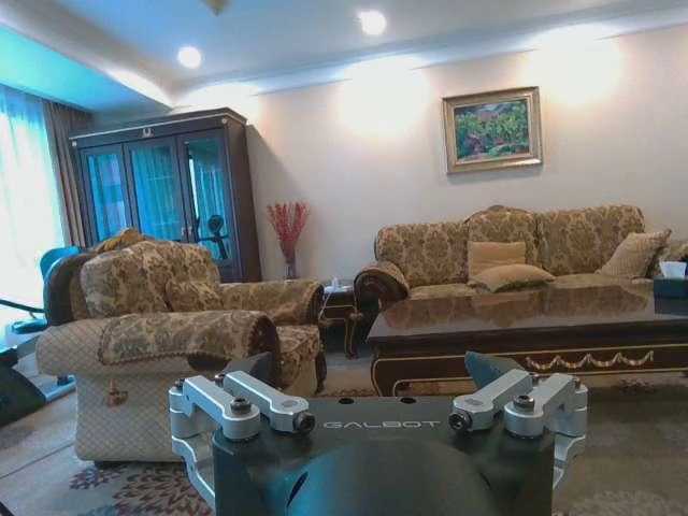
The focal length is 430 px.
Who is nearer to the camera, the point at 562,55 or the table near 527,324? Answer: table near 527,324
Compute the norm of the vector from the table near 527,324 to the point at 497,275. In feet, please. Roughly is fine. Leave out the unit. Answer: 4
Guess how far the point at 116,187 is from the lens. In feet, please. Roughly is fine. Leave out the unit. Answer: 13
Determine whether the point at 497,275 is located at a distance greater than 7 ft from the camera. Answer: yes
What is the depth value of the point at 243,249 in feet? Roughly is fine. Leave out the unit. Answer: 12
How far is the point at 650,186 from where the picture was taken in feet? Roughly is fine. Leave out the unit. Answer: 11
